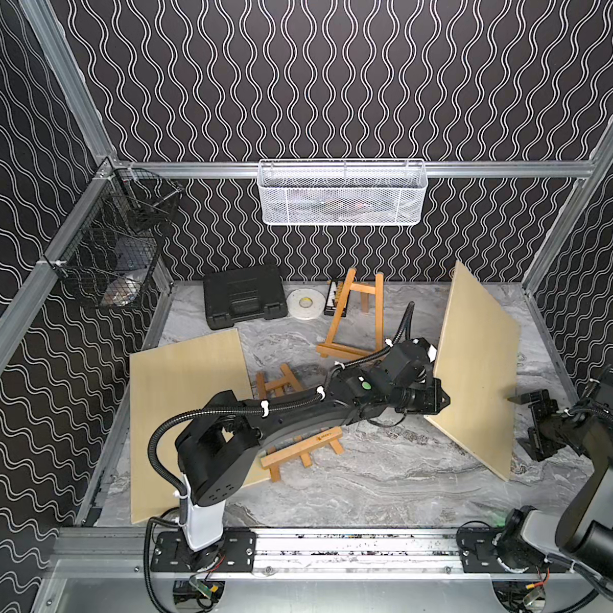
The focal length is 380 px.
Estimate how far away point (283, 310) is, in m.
1.11
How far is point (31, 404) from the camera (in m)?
0.70
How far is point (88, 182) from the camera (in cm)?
88.9
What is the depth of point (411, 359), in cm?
61.0
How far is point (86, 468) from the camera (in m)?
0.88
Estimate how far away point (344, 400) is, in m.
0.57
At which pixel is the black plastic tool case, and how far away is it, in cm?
(231, 297), 113.3 cm
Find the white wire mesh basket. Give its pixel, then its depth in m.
(354, 188), 0.612 m
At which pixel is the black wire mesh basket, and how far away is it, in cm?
(111, 250), 95.8 cm
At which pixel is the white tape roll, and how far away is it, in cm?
(303, 303), 117.3 cm
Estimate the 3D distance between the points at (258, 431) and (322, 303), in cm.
71.8
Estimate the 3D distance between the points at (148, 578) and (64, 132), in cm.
90.7
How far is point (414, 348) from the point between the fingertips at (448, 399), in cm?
20.7
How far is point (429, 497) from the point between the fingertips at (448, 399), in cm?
23.0
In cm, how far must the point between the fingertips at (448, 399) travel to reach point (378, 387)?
23.1
